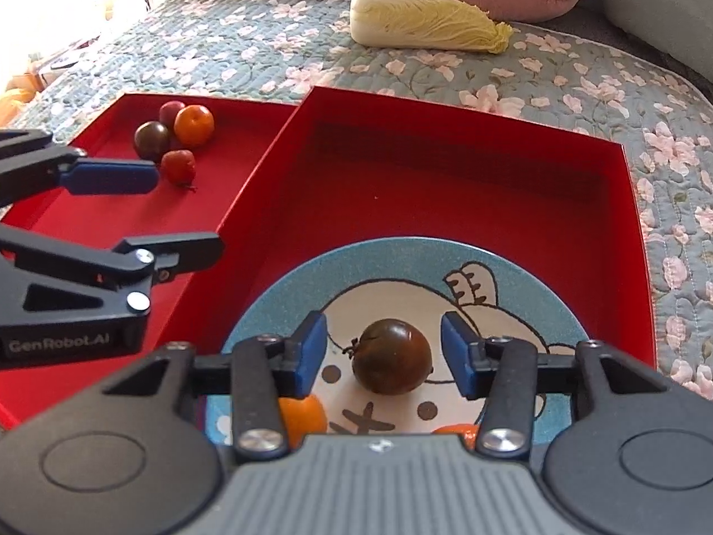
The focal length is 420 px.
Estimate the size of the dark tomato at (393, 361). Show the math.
Actual size ≈ 4.0 cm
Edges: (364, 328), (416, 388)
Apparent size = √((416 - 364)² + (388 - 328)²) = 79 px
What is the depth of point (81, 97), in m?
0.436
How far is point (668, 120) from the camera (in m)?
0.370
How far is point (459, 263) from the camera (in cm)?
23.7
